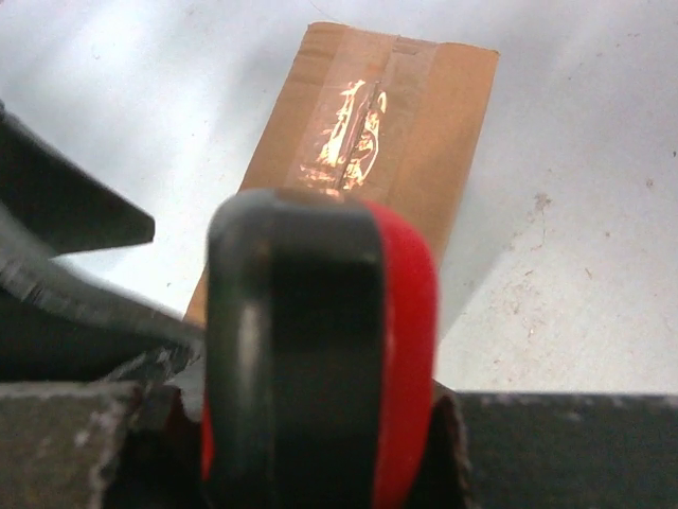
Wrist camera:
Q1. How far off is point (518,270) from whoever took this picture?
A1. Around 313 mm.

Q2. Who's closer to the camera, point (148,235) or point (105,60)?
A2. Point (148,235).

Q3. which of point (266,332) and point (9,100) does the camera see from farther away
A3. Point (9,100).

Q4. how far away is point (583,72) from the camera in this shot
A4. Around 348 mm.

Q5. Say whether point (289,57) is located less than 200 mm from the camera that shot this. Reply YES or NO.
A5. NO.

Q6. What is the direct line distance between point (148,235) and point (266,332)?
A6. Around 191 mm.

